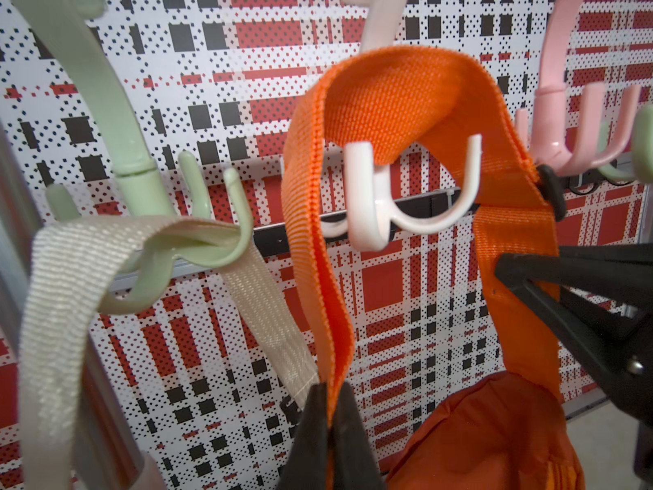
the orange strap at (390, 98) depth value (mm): 100
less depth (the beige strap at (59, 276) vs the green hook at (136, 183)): beige strap
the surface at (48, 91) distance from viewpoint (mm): 252
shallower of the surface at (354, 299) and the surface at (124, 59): surface at (124, 59)
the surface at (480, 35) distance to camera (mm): 353
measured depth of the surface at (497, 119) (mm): 114
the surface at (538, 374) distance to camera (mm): 194
